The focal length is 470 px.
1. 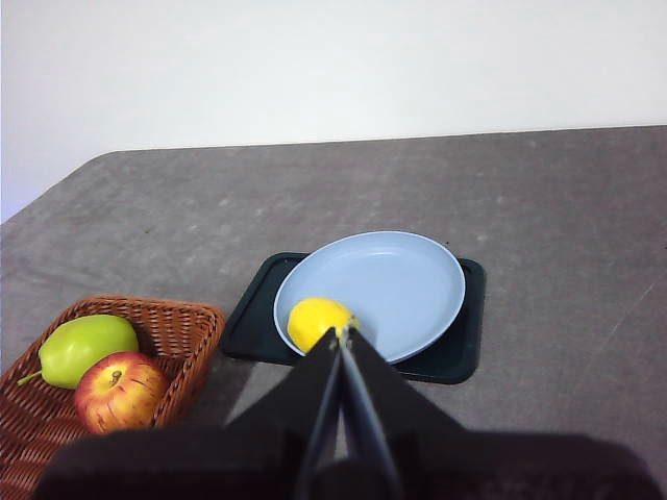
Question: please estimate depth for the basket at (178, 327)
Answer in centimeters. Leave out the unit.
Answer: 47.5

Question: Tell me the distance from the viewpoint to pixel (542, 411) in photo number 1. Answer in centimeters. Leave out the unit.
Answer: 37.9

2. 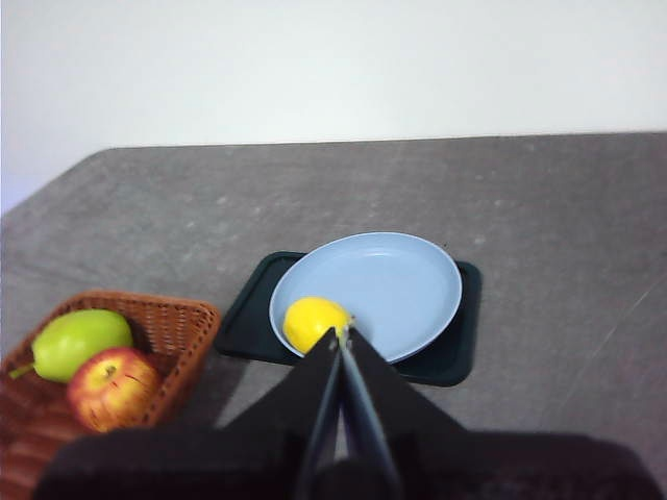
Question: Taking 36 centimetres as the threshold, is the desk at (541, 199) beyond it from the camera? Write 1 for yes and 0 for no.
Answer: 1

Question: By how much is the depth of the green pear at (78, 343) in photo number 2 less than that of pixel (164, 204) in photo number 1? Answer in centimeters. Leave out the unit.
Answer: 34.6

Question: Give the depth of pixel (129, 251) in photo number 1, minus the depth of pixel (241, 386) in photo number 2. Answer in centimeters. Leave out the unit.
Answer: 23.1

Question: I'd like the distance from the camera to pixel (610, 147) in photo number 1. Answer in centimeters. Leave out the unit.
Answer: 66.3

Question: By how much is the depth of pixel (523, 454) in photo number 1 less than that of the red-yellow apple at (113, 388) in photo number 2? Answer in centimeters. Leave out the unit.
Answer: 32.1

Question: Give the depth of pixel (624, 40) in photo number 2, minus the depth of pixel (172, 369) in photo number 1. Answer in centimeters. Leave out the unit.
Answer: 16.1

